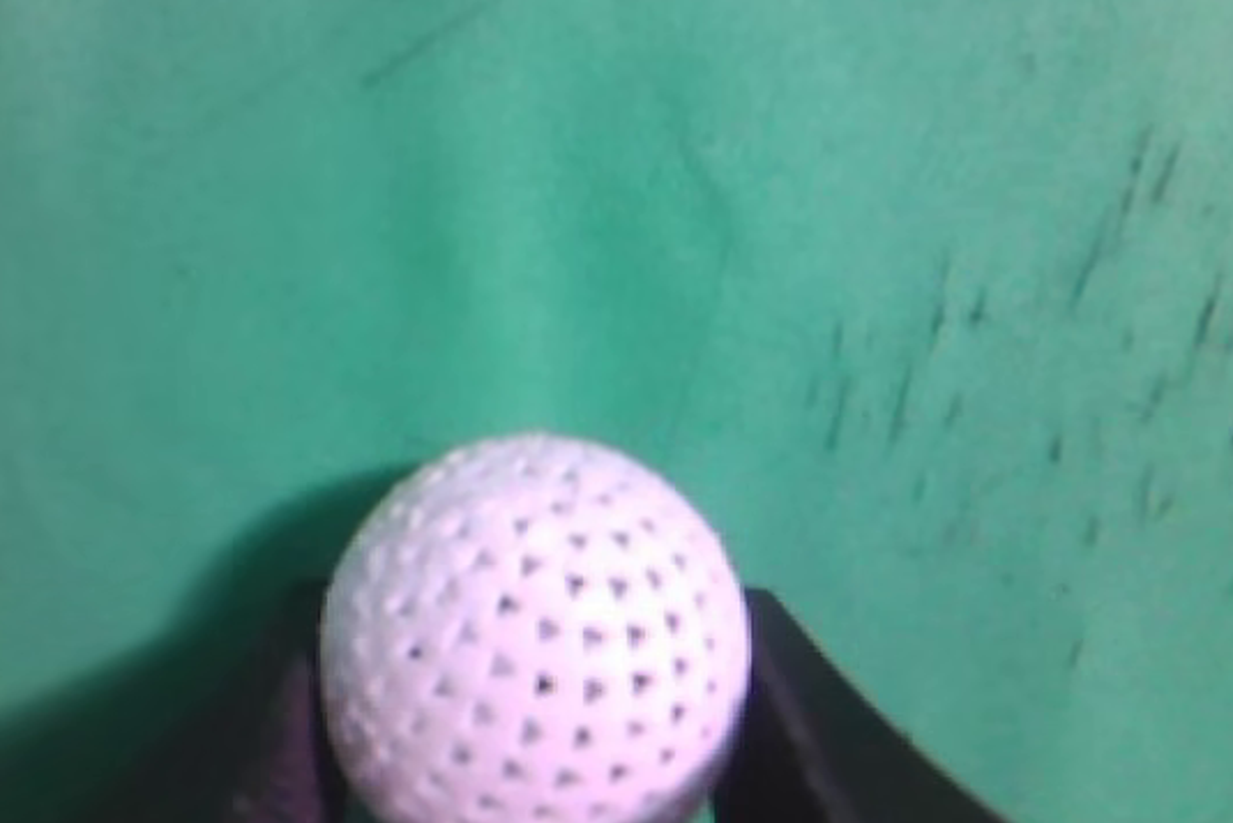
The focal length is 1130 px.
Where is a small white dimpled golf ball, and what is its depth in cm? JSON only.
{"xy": [535, 612], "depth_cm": 9.3}
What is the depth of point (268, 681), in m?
0.093
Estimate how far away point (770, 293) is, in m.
0.127
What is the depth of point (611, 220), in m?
0.127
